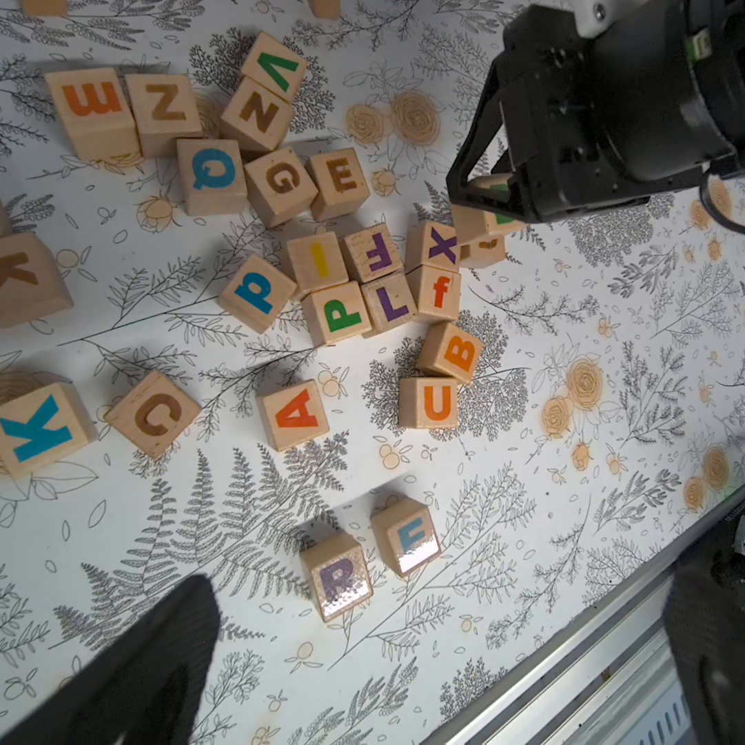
Query: Give the lateral move that would center the gripper on the cube at <9, 275>. I need it in millimeters. Roughly is fine. Reply in plain English.
Result: About 187 millimetres left.
Query: How far away does the cube at <9, 275> sit from the point where this was shot? I need it in millimeters. Roughly is fine. Reply in plain English.
Result: About 203 millimetres.
Query: How much higher or lower than the tool line is the cube at <9, 275>, as seen by the wrist camera? I need it in millimeters. Roughly is fine. Reply in plain English.
Result: Target offset 16 millimetres up.
